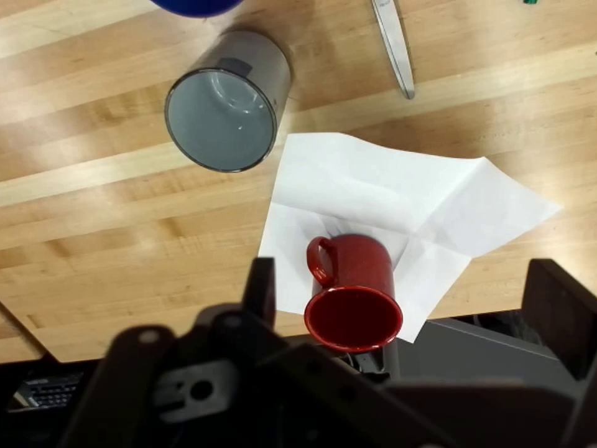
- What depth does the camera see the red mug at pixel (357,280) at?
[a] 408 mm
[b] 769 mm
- a
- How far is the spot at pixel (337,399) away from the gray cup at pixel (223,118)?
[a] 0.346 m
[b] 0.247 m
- b
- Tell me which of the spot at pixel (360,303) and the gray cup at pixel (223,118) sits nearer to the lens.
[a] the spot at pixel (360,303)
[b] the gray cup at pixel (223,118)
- b
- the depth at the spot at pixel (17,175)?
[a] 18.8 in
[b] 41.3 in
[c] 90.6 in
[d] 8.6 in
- a
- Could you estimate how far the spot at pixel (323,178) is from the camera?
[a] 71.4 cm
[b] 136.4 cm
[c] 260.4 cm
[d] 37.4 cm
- d
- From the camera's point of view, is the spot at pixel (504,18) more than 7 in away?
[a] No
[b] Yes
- b
